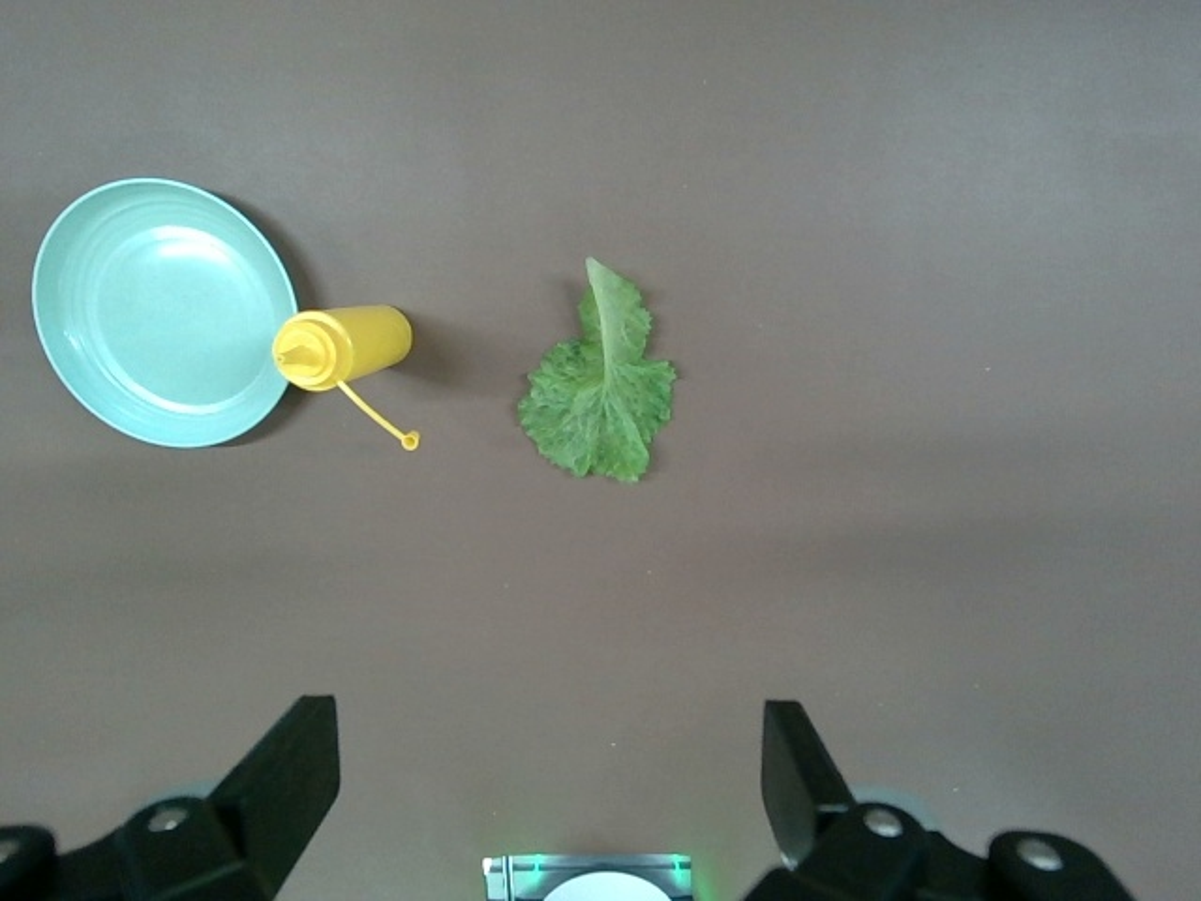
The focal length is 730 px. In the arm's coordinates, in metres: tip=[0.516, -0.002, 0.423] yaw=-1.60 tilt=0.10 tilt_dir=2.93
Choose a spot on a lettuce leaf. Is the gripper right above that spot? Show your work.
Lettuce leaf: pixel (601, 391)
Going straight down, the gripper lands at: (595, 417)
Gap right in the image: about 0.005 m
Gap up in the image: about 0.020 m
Image right, in the arm's axes = (cos(yaw), sin(yaw)) = (cos(-1.60), sin(-1.60)) = (-0.029, -1.000)
Image up, in the arm's axes = (-sin(yaw), cos(yaw)) = (1.000, -0.029)
Move = gap right * image right + gap up * image up = 0.005 * (-0.029, -1.000) + 0.020 * (1.000, -0.029) = (0.020, -0.006) m
New position = tip + move = (0.516, -0.002) + (0.020, -0.006) = (0.536, -0.008) m
Distance to move = sqrt(0.020^2 + (-0.006)^2) = 0.021 m
Lined up (within 0.02 m)? 0.021 >= 0.02, so no
